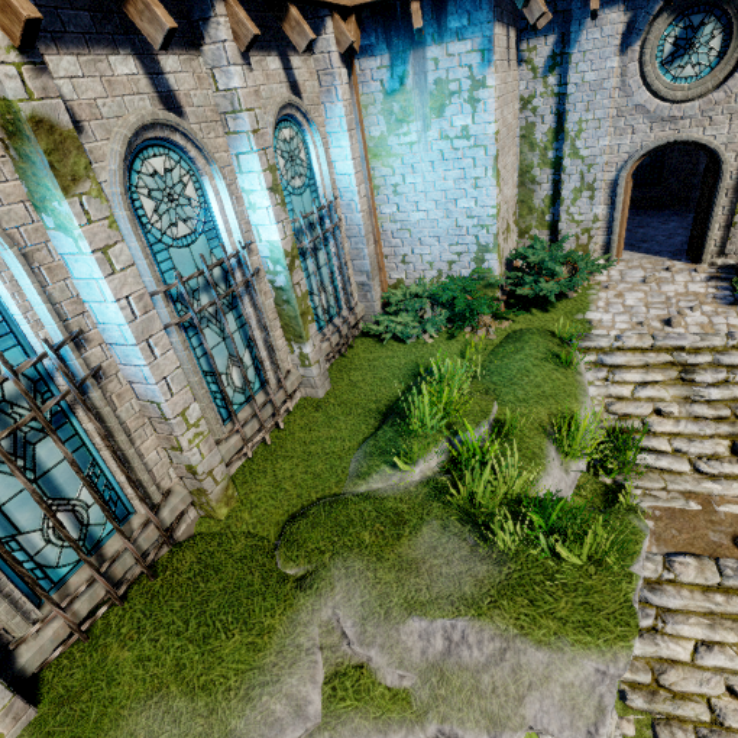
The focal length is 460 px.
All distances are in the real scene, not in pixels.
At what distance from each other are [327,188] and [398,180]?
6.22ft

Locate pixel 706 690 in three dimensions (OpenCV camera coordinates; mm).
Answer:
(4841, 4607, 6039)

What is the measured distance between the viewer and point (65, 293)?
4832 millimetres

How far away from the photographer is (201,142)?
623cm

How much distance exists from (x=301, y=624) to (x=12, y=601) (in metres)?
2.71

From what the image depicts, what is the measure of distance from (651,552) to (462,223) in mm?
7382

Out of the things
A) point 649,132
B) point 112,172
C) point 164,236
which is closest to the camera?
point 112,172

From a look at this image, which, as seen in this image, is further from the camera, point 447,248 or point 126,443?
point 447,248

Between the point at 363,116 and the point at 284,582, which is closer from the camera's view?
the point at 284,582

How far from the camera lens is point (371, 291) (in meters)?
10.6

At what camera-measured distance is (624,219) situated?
456 inches

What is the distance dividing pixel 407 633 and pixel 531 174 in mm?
11318

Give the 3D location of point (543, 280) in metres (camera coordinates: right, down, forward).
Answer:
(3.99, -1.99, 10.45)

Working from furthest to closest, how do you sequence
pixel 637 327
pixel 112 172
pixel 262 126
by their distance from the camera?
1. pixel 637 327
2. pixel 262 126
3. pixel 112 172

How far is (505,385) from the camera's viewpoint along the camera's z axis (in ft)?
26.9

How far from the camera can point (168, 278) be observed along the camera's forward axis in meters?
6.06

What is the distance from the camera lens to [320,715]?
4204 mm

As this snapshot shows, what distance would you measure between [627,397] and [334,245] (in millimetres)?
6508

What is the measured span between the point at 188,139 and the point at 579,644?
23.4 ft

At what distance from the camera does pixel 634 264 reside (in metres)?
12.0

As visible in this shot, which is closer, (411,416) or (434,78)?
(411,416)

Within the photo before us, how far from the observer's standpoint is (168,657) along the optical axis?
14.8 feet

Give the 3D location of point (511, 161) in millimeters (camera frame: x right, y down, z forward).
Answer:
(3394, -4846, 11083)
